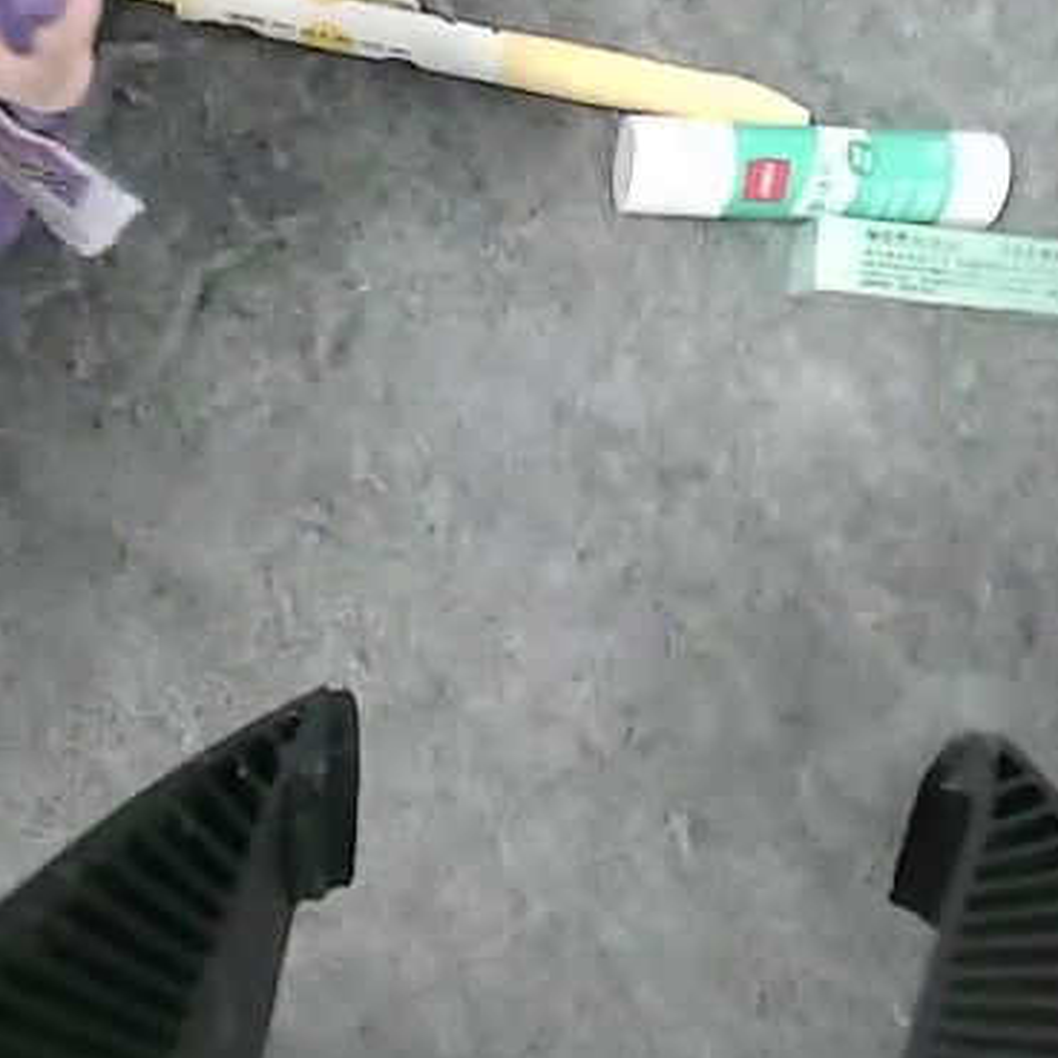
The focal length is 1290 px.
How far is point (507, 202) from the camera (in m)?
0.278
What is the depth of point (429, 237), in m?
0.276
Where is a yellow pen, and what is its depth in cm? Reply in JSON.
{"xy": [329, 15], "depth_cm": 27.1}
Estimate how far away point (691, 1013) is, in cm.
28.1
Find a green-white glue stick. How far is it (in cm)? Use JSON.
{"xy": [679, 168], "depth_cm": 26.5}
